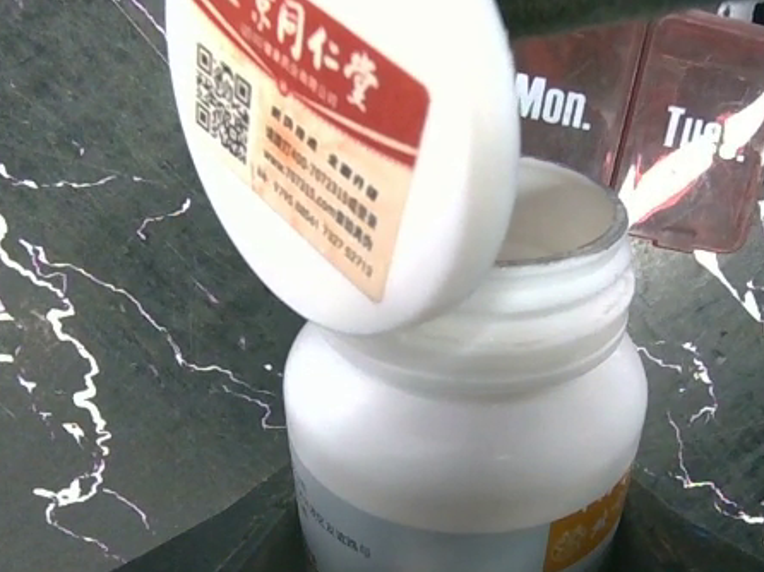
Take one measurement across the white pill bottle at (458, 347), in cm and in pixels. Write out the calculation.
Physical size ≈ 4.3 cm
Opposite edges: (284, 390), (627, 306)
Apparent size = √((627 − 284)² + (390 − 306)²) = 353 px
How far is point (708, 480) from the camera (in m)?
0.18
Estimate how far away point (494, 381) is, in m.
0.08
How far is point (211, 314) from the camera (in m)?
0.16
